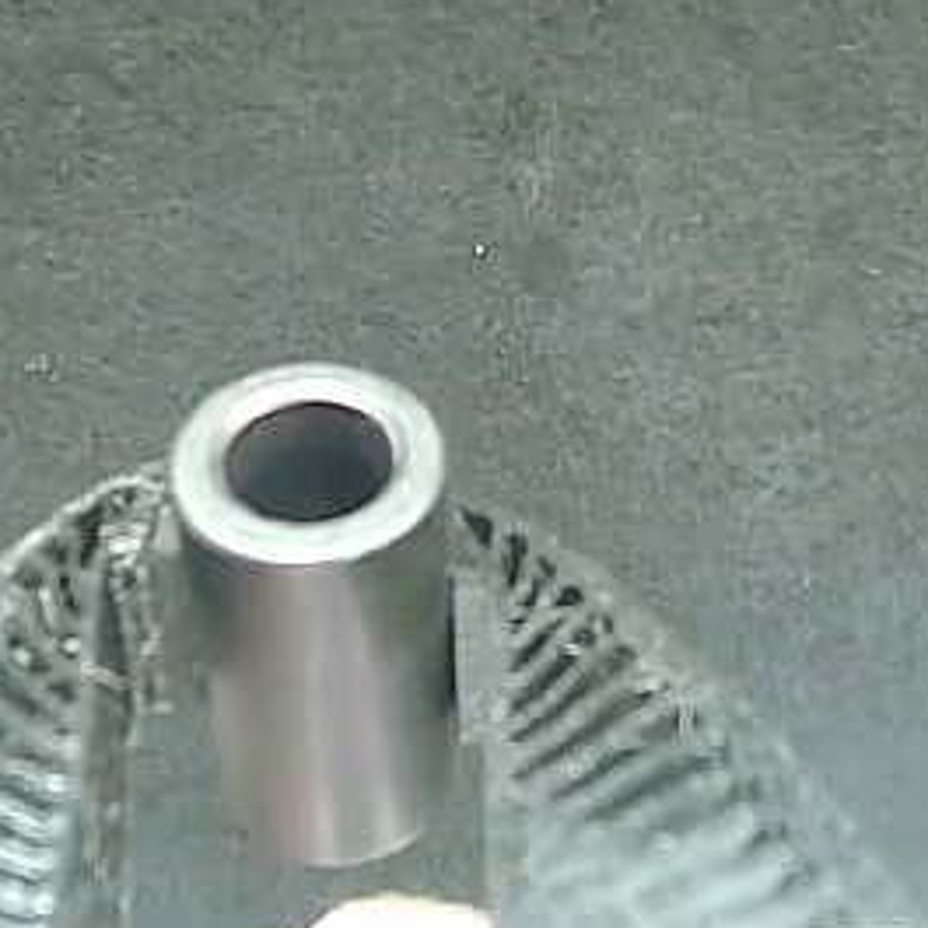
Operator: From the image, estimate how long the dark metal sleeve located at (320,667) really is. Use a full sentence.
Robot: The overall length of the dark metal sleeve located at (320,667) works out to 4.3 centimeters.
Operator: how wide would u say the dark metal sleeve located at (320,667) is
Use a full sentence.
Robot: The width of the dark metal sleeve located at (320,667) is 1.9 centimeters.
